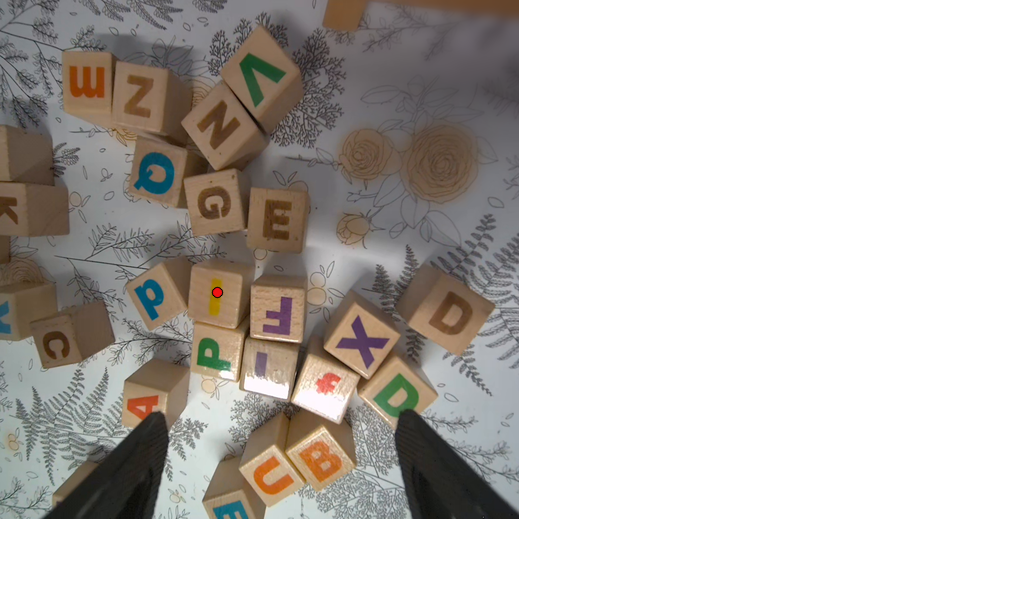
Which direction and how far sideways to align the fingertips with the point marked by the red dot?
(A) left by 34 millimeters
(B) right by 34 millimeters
A
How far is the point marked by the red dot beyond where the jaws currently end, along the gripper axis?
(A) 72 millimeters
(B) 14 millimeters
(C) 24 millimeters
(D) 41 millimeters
A
